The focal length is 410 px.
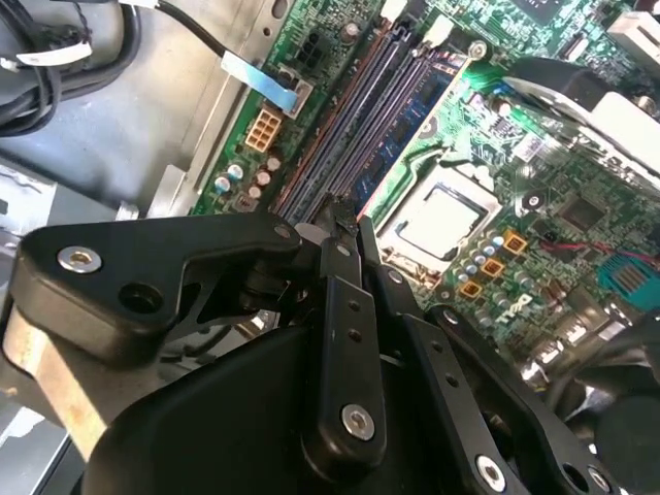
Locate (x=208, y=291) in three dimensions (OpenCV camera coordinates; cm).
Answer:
(-2.8, 1.0, 9.6)

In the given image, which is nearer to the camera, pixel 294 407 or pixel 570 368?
pixel 294 407

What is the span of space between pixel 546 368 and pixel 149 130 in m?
0.29

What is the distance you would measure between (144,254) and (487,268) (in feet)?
0.67

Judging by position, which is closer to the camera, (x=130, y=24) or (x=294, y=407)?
(x=294, y=407)

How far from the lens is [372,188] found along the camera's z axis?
166mm

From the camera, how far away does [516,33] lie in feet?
0.59

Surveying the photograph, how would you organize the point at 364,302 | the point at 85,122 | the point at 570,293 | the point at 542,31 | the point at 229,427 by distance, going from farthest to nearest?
1. the point at 570,293
2. the point at 85,122
3. the point at 542,31
4. the point at 364,302
5. the point at 229,427

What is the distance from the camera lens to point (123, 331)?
0.208 ft

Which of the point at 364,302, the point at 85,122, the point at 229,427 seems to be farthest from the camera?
the point at 85,122

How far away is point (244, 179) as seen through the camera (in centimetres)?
21.0

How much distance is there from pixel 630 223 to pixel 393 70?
164 millimetres

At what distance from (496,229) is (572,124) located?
0.10 meters

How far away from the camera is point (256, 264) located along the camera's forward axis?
10.3cm

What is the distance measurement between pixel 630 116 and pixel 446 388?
0.375 feet

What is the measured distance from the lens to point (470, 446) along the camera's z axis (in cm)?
6.7

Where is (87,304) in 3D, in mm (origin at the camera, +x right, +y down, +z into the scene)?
(-38, 9, 63)

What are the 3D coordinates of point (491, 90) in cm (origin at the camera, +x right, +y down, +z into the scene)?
(7.7, -7.4, 19.1)

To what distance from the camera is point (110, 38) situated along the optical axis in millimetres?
193

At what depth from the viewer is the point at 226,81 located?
201 millimetres

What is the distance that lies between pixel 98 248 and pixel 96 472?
0.04m

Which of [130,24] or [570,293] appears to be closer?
[130,24]

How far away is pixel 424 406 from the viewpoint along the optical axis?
77mm
